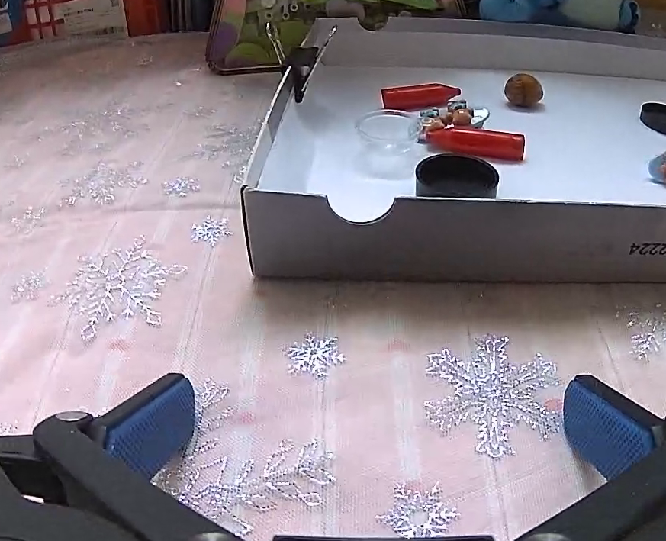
What's the z-distance of the point at x=473, y=220 from the camera? Tell me briefly.

The point at x=473, y=220 is at a depth of 173 millimeters.

The point at x=30, y=175 — depth? Answer in a sentence.

In this image, the depth of the point at x=30, y=175 is roughly 266 millimeters.

Please tell me the depth of the point at x=257, y=457 as seen from the camera. Answer in a sentence.

In camera coordinates, the point at x=257, y=457 has a depth of 144 millimeters.

Can you see whether the point at x=363, y=523 or the point at x=157, y=268 is farther from the camera? Answer in a sentence.

Of the point at x=363, y=523 and the point at x=157, y=268, the more distant from the viewpoint is the point at x=157, y=268.

If you measured from the camera, would the point at x=496, y=488 or the point at x=661, y=443 be closer? Answer in a sentence.

In this photo, of the point at x=496, y=488 and the point at x=661, y=443, the one closer to the camera is the point at x=661, y=443.

